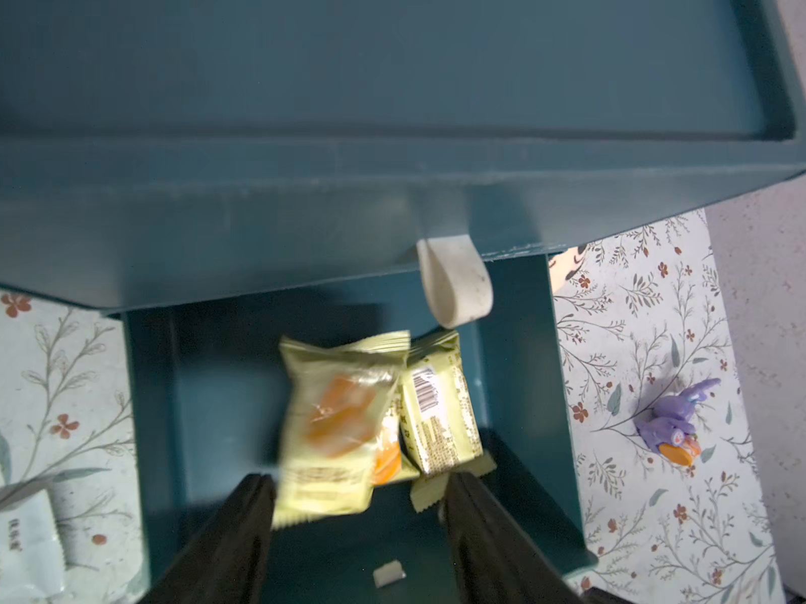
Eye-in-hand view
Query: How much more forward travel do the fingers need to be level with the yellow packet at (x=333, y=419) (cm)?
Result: Close to 5.6 cm.
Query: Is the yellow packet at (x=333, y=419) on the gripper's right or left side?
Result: Going by the photo, left.
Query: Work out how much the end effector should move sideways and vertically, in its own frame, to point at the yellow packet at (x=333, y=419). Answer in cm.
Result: It's 1.6 cm left and 3.1 cm down in the gripper's frame.
